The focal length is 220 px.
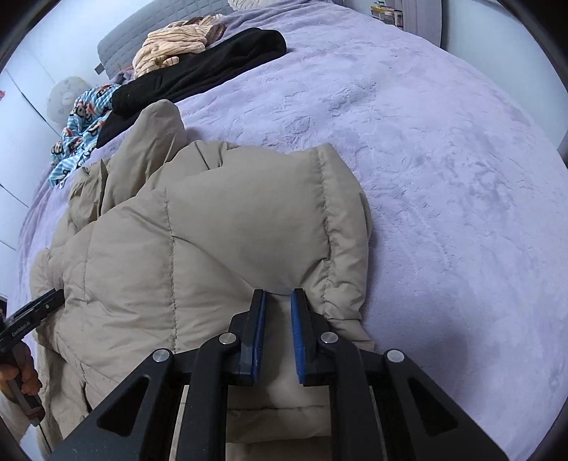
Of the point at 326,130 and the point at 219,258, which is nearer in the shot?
the point at 219,258

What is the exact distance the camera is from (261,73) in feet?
0.852

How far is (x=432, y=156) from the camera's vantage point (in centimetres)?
13.1

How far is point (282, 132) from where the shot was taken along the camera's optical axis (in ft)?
0.606

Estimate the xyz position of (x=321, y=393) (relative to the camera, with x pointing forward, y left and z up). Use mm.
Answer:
(79, -20, -69)

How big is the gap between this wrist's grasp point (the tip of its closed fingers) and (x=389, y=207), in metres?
0.094

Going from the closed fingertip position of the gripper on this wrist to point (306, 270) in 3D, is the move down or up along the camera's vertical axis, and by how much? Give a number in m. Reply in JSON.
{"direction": "up", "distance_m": 0.022}

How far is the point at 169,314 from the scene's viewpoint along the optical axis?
0.109 metres

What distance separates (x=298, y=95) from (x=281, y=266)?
0.637 feet

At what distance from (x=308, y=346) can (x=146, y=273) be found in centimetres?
10.3

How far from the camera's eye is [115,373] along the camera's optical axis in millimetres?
88

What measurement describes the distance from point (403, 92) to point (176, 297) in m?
0.267

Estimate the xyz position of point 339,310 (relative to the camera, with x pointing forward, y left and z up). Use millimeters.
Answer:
(95, -29, -32)

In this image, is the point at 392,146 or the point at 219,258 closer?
the point at 219,258

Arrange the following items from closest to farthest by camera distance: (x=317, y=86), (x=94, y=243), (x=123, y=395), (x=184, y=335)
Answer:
(x=123, y=395)
(x=184, y=335)
(x=94, y=243)
(x=317, y=86)

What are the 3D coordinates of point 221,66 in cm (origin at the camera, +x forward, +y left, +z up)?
(30.5, 10.6, 33.3)

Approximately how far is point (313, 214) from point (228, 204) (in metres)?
0.044

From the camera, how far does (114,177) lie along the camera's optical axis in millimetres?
154

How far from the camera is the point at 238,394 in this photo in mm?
85

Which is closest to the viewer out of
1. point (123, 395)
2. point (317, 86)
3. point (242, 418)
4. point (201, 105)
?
point (123, 395)

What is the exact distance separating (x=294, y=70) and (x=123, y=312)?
1.098 ft

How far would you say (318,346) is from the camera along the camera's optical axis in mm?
73

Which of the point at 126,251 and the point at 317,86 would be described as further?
the point at 317,86

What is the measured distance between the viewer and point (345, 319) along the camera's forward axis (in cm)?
9.4

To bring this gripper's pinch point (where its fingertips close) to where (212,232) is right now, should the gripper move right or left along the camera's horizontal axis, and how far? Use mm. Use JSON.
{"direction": "left", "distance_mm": 36}

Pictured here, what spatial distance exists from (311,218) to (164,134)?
161 millimetres

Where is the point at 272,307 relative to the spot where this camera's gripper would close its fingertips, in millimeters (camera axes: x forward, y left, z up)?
(-22, 4, 3)
